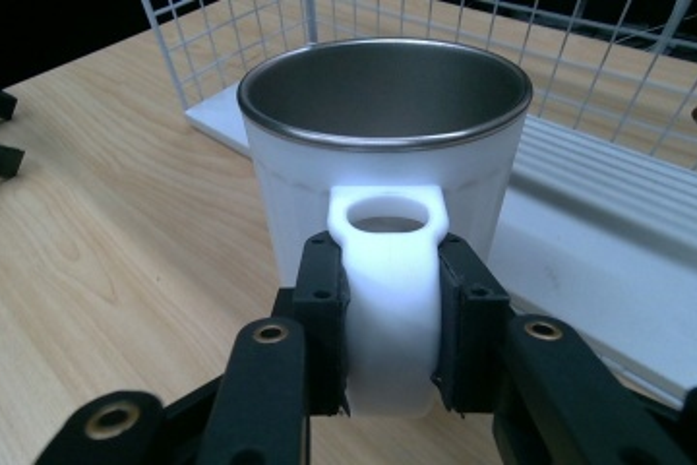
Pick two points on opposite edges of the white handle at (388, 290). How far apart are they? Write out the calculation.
Real size ≈ 4.9 cm
Edge pixels: (388, 188), (388, 415)
Size in the image = 415 − 188 = 227 px
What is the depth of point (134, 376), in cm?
20.8
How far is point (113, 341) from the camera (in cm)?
22.1
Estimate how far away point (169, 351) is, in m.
0.216
